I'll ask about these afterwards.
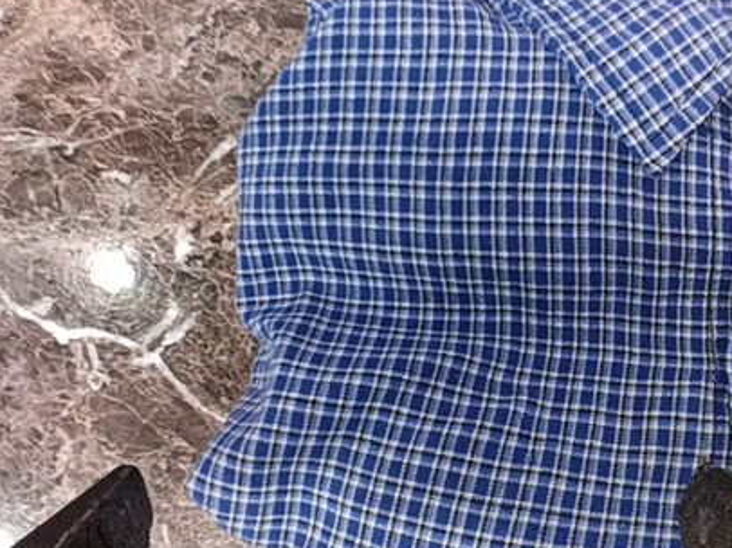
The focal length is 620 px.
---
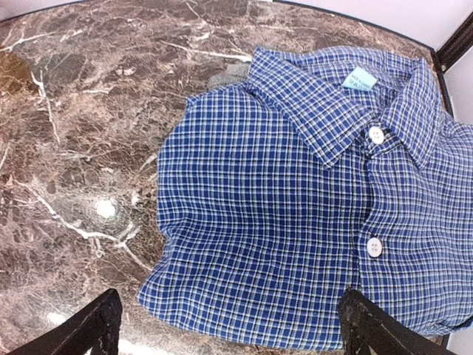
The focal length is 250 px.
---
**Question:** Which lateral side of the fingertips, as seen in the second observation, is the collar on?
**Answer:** Right.

